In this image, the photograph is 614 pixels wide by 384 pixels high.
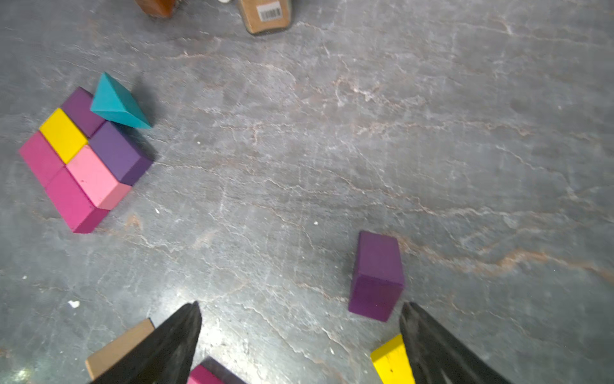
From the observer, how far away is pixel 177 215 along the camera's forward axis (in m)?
0.20

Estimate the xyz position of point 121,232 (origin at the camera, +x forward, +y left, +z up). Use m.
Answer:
(0.203, 0.170, -0.037)

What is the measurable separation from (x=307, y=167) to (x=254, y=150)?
5.4 cm

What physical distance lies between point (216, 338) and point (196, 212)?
0.10 metres

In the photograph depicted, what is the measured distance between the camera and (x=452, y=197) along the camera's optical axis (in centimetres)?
17.1

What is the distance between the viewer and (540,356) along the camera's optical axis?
142 millimetres

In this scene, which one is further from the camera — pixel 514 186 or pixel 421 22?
pixel 421 22

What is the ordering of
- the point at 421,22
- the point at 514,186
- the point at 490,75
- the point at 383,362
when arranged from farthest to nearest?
the point at 421,22 → the point at 490,75 → the point at 514,186 → the point at 383,362

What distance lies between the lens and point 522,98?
18.0 centimetres

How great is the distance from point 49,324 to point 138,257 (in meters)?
0.10

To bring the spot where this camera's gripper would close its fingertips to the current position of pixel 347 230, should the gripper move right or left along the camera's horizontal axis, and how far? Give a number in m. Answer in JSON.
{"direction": "right", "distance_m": 0.038}

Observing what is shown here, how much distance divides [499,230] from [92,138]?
0.37 meters

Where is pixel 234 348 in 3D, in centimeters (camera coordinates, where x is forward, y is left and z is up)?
(16.7, 5.1, -11.5)

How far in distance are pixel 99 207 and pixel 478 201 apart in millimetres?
327

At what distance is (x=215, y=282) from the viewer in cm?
18.0

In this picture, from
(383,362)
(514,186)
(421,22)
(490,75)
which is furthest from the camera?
(421,22)

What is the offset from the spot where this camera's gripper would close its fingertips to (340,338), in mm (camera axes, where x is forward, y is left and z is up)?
(65, -29, -52)

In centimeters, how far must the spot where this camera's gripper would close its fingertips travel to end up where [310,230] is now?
8.7

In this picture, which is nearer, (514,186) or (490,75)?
(514,186)

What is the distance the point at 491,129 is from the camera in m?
0.18

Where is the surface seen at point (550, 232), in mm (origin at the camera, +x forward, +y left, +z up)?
(156, -183, -28)

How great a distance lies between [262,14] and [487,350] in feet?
1.03

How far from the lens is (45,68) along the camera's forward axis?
0.27m

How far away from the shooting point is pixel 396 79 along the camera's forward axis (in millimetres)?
199

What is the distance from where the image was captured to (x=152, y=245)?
19.6 centimetres

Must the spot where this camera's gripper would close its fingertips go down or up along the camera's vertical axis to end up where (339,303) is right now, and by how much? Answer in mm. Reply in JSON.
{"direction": "down", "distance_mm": 30}
